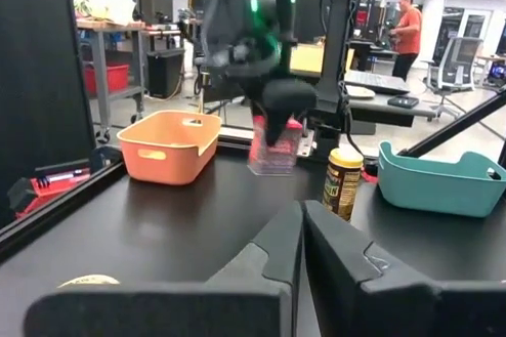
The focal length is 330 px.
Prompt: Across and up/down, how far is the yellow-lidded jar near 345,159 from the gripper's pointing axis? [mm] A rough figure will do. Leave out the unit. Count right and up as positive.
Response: 94, -112

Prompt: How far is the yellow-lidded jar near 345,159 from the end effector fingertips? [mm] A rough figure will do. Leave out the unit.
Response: 380

